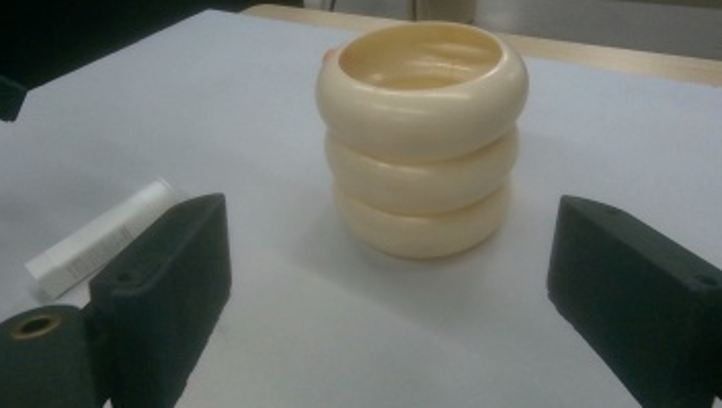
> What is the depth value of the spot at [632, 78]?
37.2 centimeters.
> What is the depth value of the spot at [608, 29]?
208.2 centimeters.
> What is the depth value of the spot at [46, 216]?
30.3 centimeters.
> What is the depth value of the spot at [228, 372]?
20.7 centimeters.
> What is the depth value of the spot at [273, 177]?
31.6 centimeters.
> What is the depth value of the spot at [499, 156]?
21.2 centimeters.
